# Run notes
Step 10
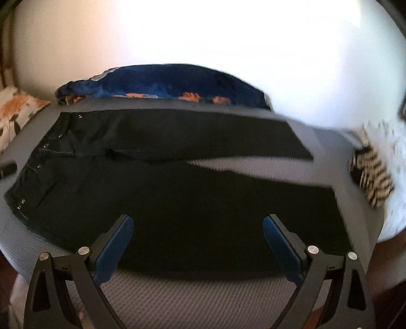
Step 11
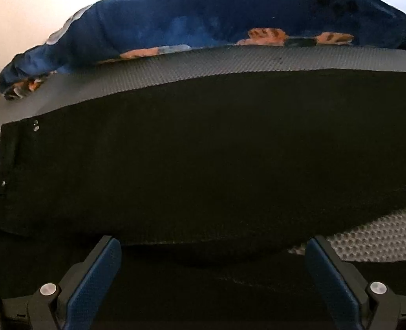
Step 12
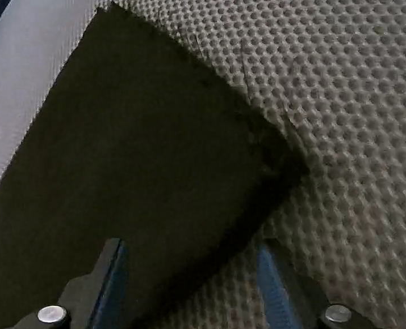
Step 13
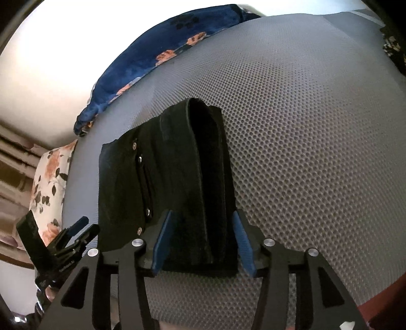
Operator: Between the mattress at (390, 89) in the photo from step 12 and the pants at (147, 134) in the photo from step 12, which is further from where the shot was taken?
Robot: the pants
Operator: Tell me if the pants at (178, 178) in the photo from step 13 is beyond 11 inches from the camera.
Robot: no
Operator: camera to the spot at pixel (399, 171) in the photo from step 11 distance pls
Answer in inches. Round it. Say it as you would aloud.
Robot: six inches
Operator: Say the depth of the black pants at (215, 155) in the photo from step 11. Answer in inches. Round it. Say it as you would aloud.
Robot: eight inches
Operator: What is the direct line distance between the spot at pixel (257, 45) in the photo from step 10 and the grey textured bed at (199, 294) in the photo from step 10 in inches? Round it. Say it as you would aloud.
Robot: twenty-six inches
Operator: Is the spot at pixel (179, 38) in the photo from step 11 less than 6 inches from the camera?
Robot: no
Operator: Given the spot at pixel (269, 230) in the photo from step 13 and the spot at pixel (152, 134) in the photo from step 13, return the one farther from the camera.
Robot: the spot at pixel (152, 134) in the photo from step 13
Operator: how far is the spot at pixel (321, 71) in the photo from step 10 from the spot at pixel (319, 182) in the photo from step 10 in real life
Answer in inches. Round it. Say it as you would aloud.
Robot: nineteen inches
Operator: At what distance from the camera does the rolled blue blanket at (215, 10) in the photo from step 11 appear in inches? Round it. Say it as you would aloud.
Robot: eleven inches
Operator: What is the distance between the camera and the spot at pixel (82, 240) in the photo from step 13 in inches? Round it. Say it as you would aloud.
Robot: seven inches
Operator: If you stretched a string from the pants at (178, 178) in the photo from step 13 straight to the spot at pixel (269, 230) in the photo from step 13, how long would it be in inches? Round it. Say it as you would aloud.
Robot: four inches
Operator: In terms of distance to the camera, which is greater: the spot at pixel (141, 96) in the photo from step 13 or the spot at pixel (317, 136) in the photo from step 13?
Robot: the spot at pixel (141, 96) in the photo from step 13
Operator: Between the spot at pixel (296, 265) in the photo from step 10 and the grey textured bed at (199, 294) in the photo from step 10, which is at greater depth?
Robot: the grey textured bed at (199, 294) in the photo from step 10
